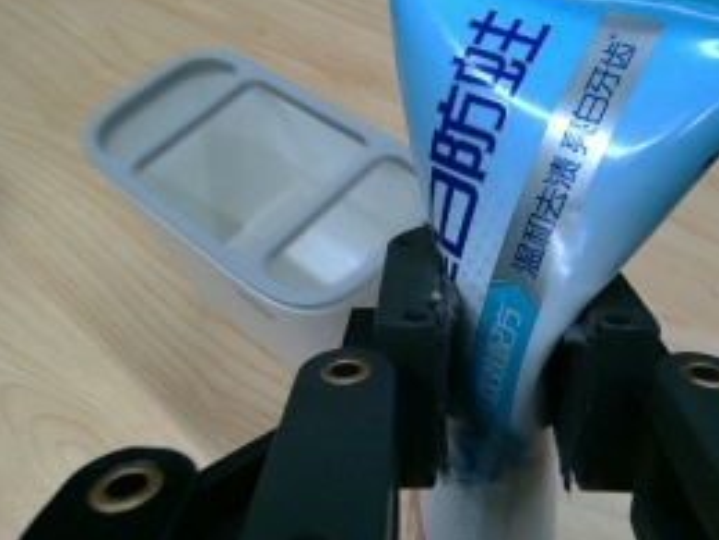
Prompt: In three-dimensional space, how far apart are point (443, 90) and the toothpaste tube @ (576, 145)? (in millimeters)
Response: roughly 20mm

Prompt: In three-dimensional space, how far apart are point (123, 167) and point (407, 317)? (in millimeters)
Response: roughly 197mm

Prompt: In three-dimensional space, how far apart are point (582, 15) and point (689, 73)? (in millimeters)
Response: roughly 15mm

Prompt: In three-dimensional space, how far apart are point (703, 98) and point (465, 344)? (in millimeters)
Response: roughly 45mm

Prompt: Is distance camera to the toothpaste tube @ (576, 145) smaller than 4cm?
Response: no

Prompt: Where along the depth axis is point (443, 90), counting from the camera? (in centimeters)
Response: About 8.0cm.

